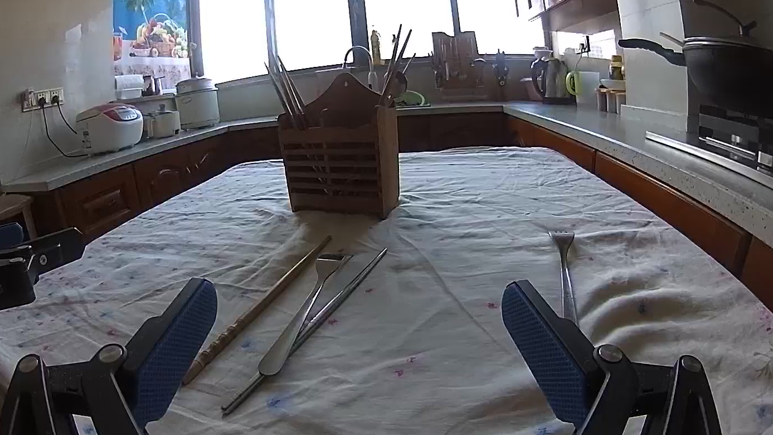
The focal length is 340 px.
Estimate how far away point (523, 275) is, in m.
0.258
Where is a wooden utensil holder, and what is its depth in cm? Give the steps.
Position in the image: (342, 164)
Endpoints: (280, 147), (397, 144)
Apparent size = sqrt((397 - 280)^2 + (147 - 144)^2) = 117 px
Actual size: about 15.9 cm
Distance from the camera = focal length * actual size / apparent size = 340 * 15.9 / 117 = 46.2 cm
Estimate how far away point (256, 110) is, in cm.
234.0
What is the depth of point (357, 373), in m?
0.180
